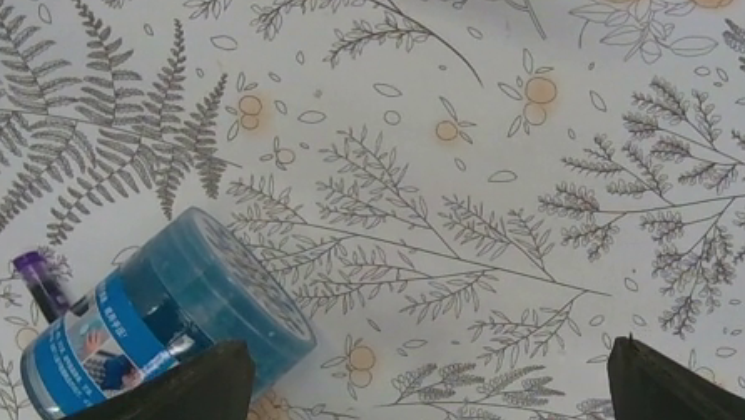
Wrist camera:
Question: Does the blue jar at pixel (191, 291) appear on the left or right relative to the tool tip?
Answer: left

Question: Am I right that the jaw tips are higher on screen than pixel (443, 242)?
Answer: no

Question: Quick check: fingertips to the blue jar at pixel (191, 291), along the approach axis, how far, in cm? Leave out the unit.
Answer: 3.9

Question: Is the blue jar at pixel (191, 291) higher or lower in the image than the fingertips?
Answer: higher

